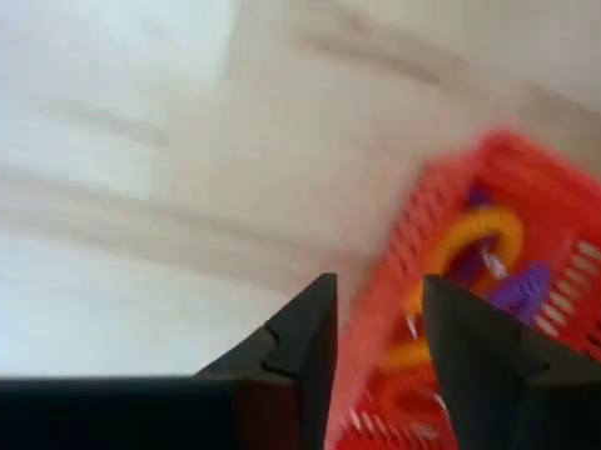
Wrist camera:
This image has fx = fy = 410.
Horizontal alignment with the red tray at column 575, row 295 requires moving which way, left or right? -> right
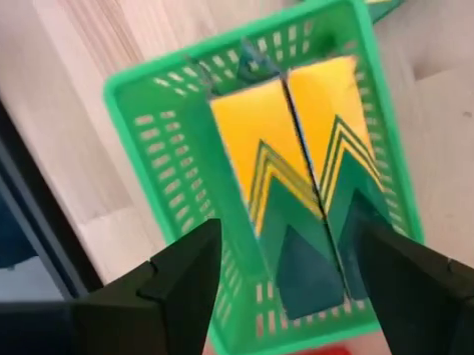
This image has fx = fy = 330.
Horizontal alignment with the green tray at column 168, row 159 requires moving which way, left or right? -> left
